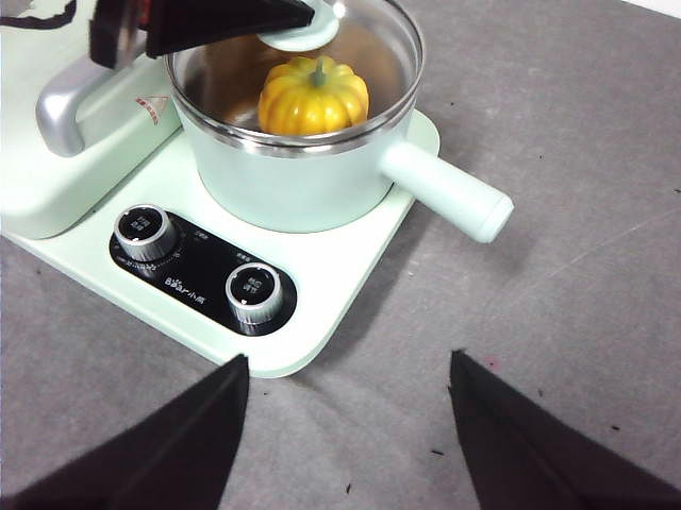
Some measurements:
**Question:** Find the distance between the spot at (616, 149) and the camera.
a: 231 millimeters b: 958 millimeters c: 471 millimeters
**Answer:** c

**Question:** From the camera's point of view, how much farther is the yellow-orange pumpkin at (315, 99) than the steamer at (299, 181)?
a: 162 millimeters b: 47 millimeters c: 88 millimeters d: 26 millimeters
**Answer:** b

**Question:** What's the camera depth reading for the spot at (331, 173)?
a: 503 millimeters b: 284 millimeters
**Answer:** b

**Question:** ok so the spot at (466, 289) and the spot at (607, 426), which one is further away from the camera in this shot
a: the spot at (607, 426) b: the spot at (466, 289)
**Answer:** b

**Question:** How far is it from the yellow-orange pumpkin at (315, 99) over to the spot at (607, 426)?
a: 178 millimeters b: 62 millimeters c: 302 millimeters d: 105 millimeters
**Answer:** c

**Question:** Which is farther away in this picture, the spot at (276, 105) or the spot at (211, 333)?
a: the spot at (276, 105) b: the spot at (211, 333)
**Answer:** a

